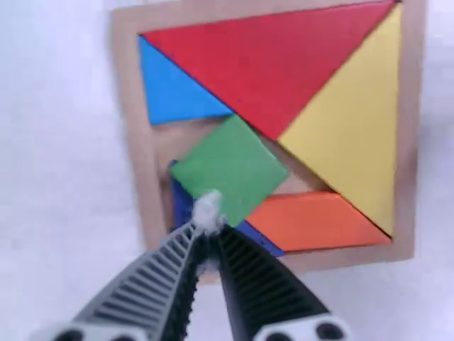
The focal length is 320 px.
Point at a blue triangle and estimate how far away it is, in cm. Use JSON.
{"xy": [170, 92], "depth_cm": 13.3}
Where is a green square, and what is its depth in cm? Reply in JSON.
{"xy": [228, 169], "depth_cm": 13.8}
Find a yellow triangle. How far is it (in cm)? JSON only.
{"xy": [355, 136], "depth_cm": 13.6}
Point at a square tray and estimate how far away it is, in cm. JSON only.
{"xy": [126, 107], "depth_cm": 13.9}
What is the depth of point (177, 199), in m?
0.14
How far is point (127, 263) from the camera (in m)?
0.16
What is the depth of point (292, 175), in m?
0.15
